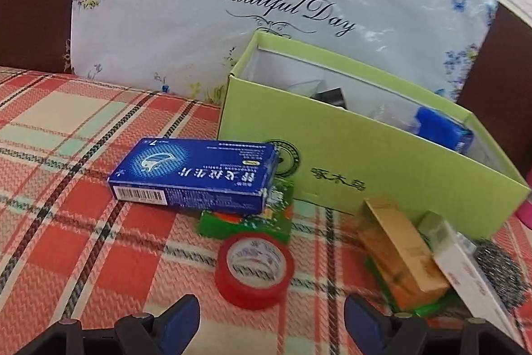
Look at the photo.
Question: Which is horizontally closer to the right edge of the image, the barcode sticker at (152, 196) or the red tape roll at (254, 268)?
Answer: the red tape roll

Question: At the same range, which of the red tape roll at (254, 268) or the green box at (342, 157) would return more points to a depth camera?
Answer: the green box

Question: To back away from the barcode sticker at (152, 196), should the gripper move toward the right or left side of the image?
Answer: right

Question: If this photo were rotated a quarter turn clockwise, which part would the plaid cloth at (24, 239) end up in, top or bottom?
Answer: top

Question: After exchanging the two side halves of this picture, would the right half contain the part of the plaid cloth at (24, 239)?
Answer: yes

